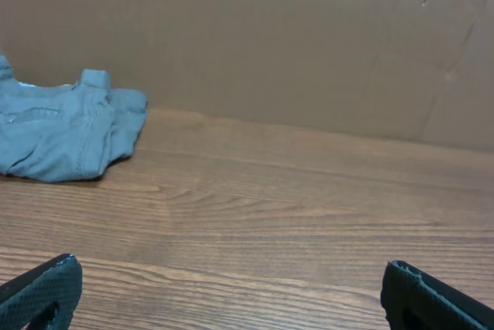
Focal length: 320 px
**Question:** Still short of the grey shorts at pixel <47, 134> after the jaws advance 60 centimeters straight ahead?
**Answer:** Nope

**Question:** what sideways move puts the gripper in line with the grey shorts at pixel <47, 134>, in cm? Roughly is fine.
**Answer:** left by 24

